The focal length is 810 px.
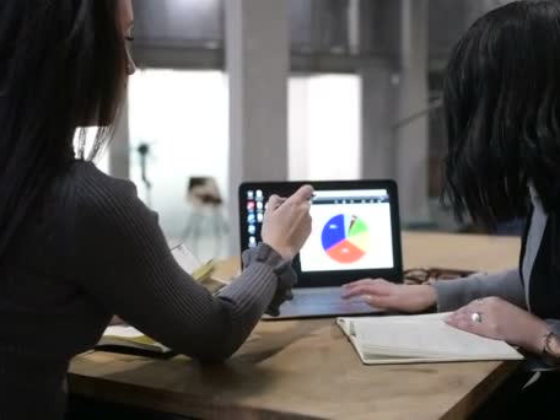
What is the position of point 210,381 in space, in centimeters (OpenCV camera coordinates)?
(-10, 24, 115)

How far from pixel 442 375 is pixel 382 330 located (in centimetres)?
21

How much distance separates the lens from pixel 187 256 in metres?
1.70

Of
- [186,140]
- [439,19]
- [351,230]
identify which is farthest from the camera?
[439,19]

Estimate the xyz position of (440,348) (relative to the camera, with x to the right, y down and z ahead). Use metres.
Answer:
(0.25, 0.21, 1.26)

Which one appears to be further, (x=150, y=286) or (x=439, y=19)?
(x=439, y=19)

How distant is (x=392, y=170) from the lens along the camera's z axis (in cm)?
572

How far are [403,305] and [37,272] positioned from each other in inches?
31.2

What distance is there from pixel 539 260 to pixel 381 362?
0.32 m

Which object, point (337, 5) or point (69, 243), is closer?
point (69, 243)

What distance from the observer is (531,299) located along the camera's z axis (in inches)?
52.9

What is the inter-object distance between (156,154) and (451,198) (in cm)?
305

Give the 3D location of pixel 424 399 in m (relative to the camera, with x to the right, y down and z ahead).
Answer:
(0.19, 0.25, 1.06)

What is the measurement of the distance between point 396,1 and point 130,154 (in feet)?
7.70

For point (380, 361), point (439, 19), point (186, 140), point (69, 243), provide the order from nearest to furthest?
point (69, 243)
point (380, 361)
point (186, 140)
point (439, 19)

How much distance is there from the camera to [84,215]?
953 millimetres

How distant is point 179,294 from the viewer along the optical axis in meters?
1.04

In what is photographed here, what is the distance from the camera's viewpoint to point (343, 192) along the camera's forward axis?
1754 mm

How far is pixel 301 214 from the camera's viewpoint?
1.27m

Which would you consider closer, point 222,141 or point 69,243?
point 69,243

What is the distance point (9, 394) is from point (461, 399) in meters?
0.57

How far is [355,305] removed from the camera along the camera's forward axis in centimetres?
161

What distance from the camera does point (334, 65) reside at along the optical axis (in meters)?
5.25
